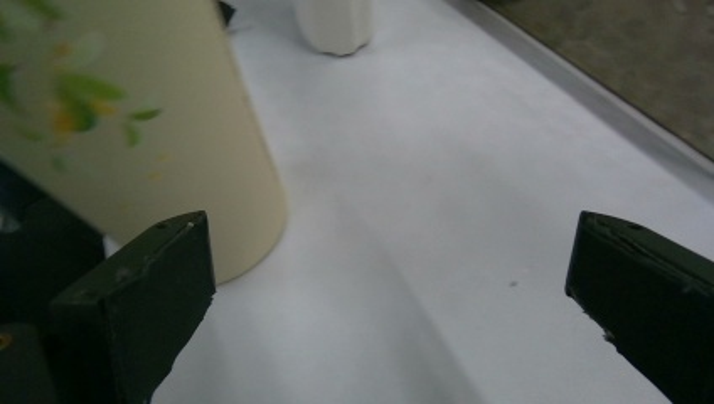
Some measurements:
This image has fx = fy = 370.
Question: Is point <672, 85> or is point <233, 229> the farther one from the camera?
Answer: Point <672, 85>.

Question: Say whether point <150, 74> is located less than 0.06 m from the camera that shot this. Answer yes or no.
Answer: No.

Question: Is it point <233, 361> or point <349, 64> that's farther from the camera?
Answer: Point <349, 64>.

